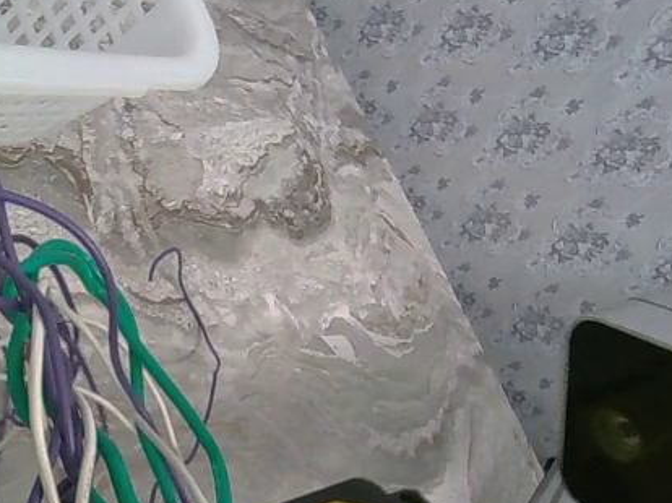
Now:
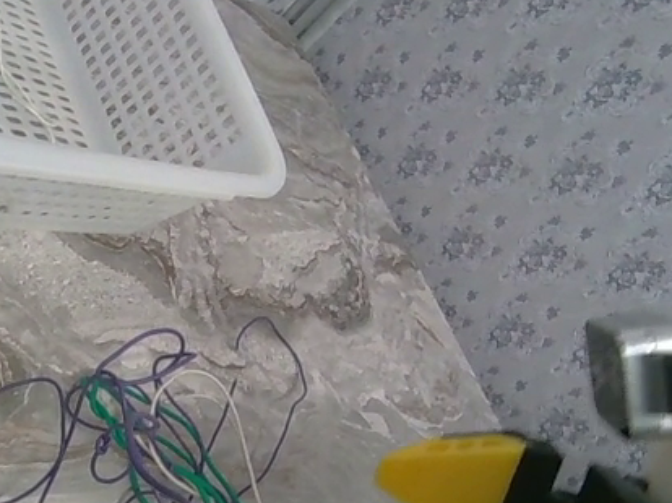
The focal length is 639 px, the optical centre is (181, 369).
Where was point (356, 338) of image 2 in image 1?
[315, 247]
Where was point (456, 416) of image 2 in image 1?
[427, 326]
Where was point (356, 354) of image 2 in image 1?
[316, 267]
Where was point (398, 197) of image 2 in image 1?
[361, 70]
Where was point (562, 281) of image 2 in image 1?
[543, 164]
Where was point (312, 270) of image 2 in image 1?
[262, 169]
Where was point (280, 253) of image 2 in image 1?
[223, 152]
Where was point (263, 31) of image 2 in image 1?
out of view
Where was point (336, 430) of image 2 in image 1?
[295, 362]
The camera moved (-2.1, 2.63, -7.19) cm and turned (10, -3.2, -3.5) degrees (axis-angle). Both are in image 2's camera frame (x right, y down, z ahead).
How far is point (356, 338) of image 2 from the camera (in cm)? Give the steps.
Same point in image 1: (315, 247)
Lens distortion: small
Without the rotation = (315, 247) rotated by (-10, 3.2, 3.5) degrees = (354, 368)
Disparity in y = 368 - 338 = 30 px
Pixels from centre = 368 - 369 = -1 px
Depth = (focal length * move down - pixels from centre * move ahead) / disparity = (639 * 2.63 - (-1) * (-7.19)) / 30 = (1680.57 - 7.19) / 30 = 1673.38 / 30 = 55.8 cm
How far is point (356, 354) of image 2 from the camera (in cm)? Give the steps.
Same point in image 1: (316, 267)
Lens distortion: small
Without the rotation = (316, 267) rotated by (-10, 3.2, 3.5) degrees = (355, 388)
Disparity in y = 388 - 354 = 34 px
Pixels from centre = 388 - 369 = 19 px
Depth = (focal length * move down - pixels from centre * move ahead) / disparity = (639 * 2.63 - 19 * (-7.19)) / 34 = (1680.57 - (-136.61)) / 34 = 1817.18 / 34 = 53.4 cm
